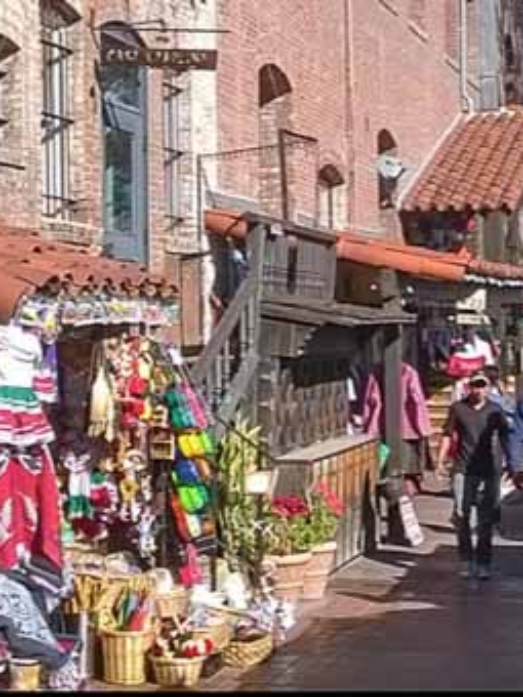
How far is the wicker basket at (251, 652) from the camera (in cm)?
929.7
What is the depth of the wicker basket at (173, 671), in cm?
861.7
